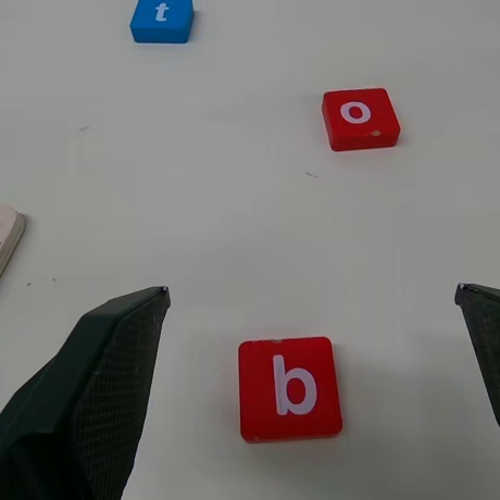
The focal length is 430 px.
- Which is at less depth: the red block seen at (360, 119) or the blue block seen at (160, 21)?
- the red block
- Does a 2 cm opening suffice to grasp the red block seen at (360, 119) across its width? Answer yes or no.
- no
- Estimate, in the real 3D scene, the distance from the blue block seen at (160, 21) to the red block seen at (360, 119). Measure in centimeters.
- approx. 12.4 cm
